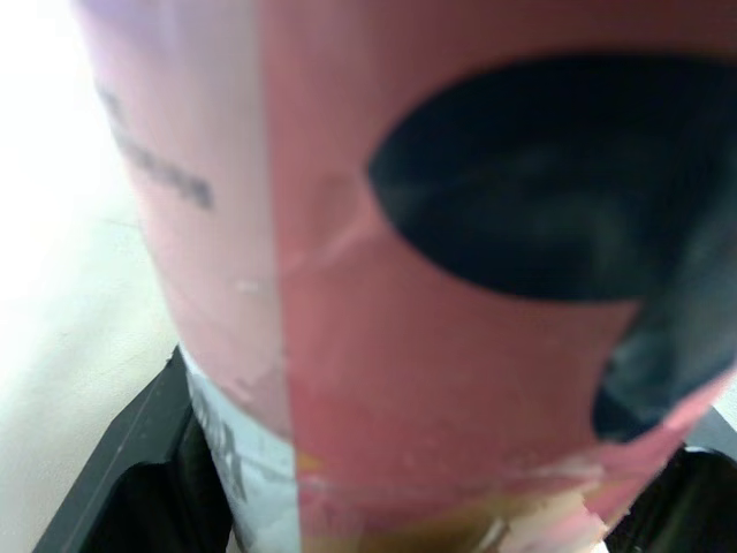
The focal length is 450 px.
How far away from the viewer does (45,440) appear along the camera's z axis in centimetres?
8.9

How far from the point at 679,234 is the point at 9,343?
13.1cm

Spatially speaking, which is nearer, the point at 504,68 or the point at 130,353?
the point at 504,68

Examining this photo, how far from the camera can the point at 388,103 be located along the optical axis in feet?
0.156

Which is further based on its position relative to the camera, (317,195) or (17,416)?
(17,416)

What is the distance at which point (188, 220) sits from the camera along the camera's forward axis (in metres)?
0.059

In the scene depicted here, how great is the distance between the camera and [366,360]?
53 millimetres

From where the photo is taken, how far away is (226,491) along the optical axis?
6.8 cm

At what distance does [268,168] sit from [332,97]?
0.011m

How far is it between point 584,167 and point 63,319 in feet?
0.378

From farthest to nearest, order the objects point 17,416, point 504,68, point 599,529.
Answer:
point 17,416, point 599,529, point 504,68

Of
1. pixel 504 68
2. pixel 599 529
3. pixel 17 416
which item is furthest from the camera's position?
pixel 17 416

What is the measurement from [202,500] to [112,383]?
4.7 cm

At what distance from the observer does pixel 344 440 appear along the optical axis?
5.6 centimetres

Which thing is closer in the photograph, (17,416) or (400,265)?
(400,265)

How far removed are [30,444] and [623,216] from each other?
0.362 ft

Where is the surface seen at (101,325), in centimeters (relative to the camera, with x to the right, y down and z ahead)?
(-6.4, 1.2, 10.7)

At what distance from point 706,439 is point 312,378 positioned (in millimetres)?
53

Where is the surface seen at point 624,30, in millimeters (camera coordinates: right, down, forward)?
(26, -25, 46)

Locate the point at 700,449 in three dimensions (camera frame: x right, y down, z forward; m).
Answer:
(0.043, 0.023, 0.059)

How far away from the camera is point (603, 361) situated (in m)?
0.057

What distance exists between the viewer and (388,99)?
47 millimetres

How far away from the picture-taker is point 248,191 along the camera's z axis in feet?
0.174
